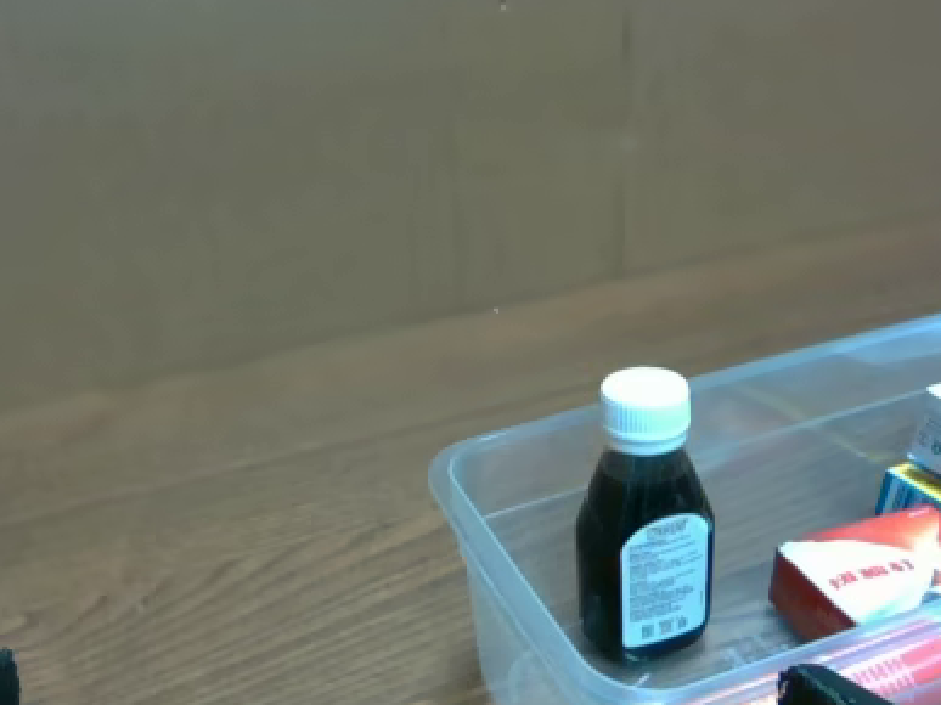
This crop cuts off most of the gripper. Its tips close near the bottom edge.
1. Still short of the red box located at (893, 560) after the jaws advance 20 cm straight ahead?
no
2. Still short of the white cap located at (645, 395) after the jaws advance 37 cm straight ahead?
no
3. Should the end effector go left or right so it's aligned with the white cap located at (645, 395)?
right
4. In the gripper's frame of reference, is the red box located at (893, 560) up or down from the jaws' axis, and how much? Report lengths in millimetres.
109 down
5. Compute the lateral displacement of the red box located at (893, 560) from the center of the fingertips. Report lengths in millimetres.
191 to the right
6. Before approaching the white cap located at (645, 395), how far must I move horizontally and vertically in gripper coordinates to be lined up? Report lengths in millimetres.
86 to the right, then 40 down
